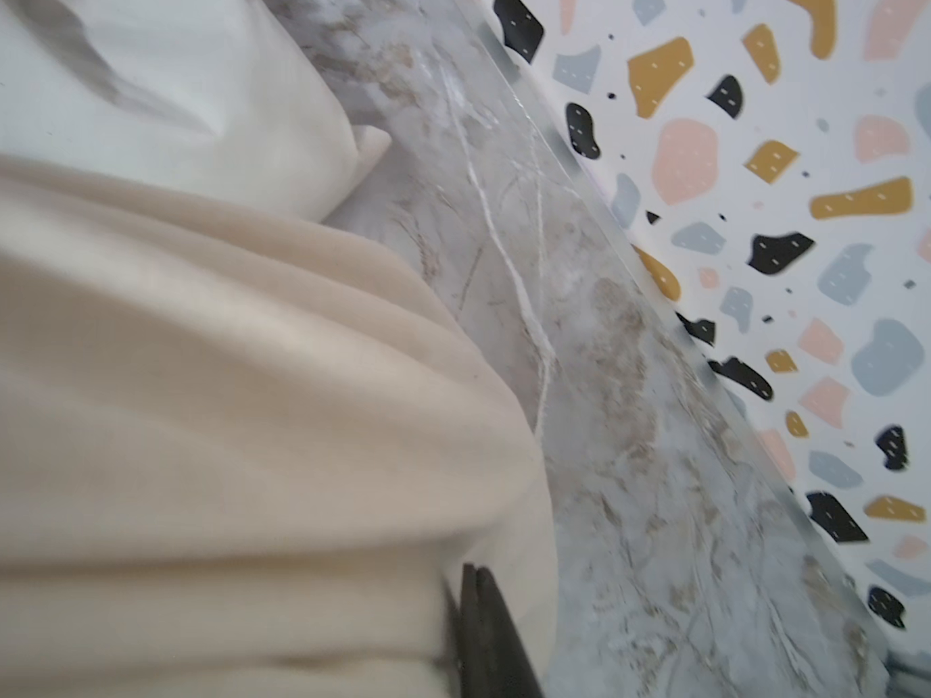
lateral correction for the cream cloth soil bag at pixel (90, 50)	Left 135 millimeters.
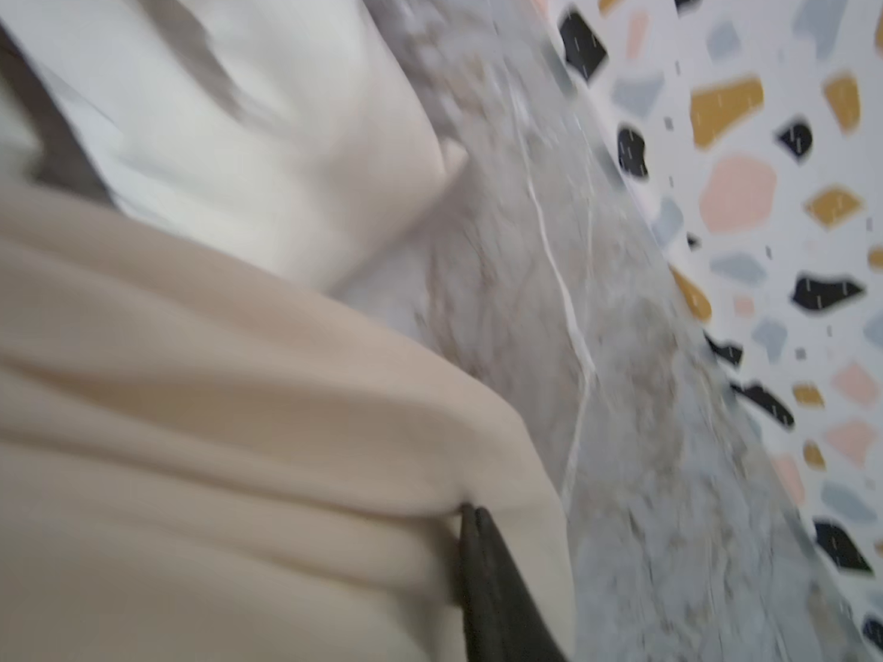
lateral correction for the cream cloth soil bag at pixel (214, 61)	Left 83 millimeters.
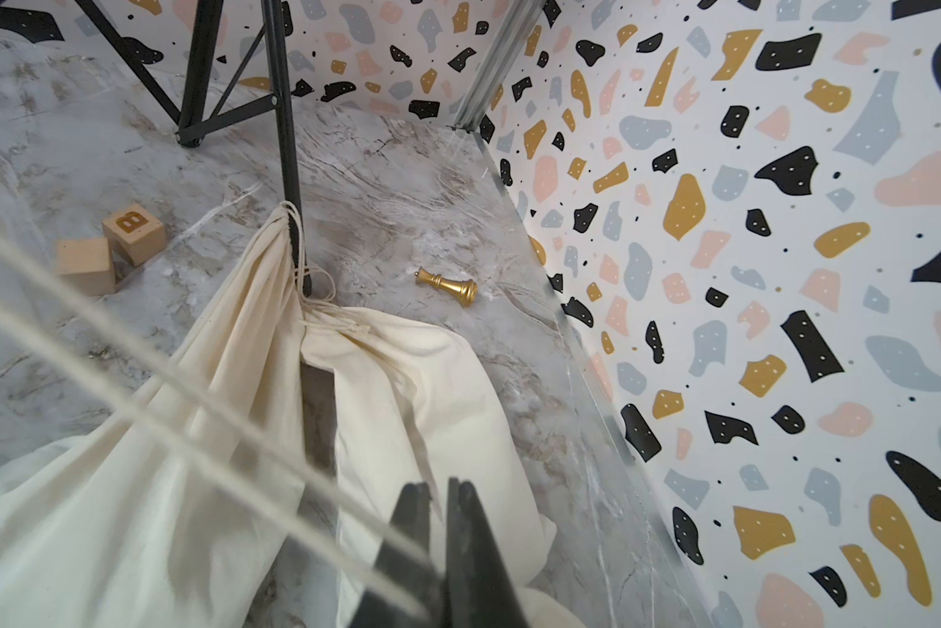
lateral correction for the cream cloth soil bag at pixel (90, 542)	Left 145 millimeters.
